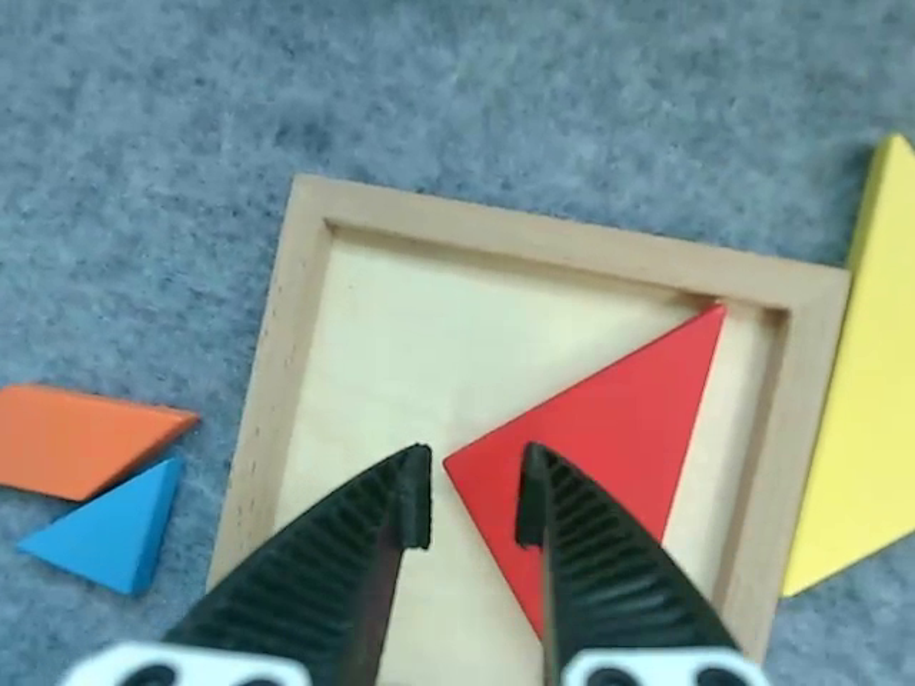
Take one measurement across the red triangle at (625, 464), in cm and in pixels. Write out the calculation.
Physical size ≈ 3.6 cm
Opposite edges: (579, 382), (664, 533)
Size in the image = √((664 - 579)² + (533 - 382)²) = 173 px
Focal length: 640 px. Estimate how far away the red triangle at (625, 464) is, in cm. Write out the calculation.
Distance = focal length · physical size / size in the image = 640 · 3.6 / 173 = 13.3 cm
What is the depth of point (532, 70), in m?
0.150
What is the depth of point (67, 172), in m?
0.170
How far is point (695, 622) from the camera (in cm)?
8.2
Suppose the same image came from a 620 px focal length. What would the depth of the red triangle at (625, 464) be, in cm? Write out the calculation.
Distance = focal length · physical size / size in the image = 620 · 3.6 / 173 = 12.9 cm
